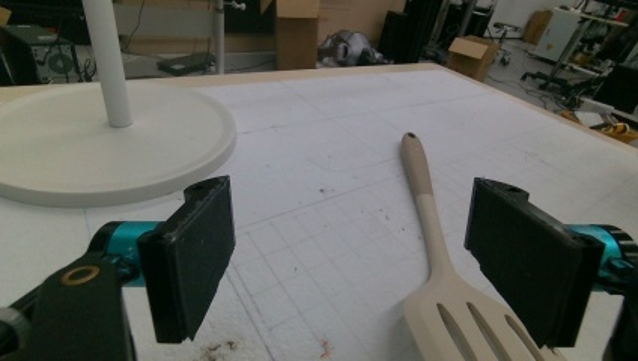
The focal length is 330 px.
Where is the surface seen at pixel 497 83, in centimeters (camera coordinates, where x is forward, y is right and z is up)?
(324.6, 178.0, 97.1)

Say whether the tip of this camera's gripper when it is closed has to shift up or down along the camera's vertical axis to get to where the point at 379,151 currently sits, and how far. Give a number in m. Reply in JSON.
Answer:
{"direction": "up", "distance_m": 0.040}

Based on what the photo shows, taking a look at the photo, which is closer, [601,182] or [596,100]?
[601,182]

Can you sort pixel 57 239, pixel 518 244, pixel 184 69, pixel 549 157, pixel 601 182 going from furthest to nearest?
1. pixel 184 69
2. pixel 549 157
3. pixel 601 182
4. pixel 57 239
5. pixel 518 244

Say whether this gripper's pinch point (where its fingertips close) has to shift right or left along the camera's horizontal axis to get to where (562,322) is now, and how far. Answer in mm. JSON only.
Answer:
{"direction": "right", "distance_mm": 40}

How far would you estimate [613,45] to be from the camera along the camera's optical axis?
10.812 ft

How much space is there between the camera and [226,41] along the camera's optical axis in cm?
263.3

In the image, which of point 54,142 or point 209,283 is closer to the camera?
point 209,283

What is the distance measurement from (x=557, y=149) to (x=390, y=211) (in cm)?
32.2

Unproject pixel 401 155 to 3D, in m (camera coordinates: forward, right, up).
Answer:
(0.361, 0.090, 0.028)

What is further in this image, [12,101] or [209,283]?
[12,101]

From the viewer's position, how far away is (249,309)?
7.39 inches

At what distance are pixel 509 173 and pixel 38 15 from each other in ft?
9.399

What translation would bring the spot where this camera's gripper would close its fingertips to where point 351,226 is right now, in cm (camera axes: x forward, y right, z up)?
(14.4, 1.6, -2.9)

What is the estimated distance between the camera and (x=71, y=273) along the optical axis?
6.1cm

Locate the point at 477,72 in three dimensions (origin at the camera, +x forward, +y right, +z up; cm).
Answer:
(285.1, 139.0, 94.5)

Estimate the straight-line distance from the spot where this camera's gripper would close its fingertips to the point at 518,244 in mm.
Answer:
53

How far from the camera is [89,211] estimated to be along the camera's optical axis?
0.746 ft

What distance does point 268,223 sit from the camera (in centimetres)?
24.6

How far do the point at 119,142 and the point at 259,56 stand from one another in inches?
103.62

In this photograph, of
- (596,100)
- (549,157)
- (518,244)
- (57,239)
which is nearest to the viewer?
(518,244)

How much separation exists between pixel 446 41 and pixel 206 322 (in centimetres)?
408.6

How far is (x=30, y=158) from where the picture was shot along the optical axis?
0.247 meters

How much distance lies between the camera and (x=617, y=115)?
282.6 centimetres

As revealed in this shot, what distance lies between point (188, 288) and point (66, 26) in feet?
9.511

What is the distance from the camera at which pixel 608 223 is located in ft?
1.042

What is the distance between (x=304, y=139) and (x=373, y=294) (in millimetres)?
198
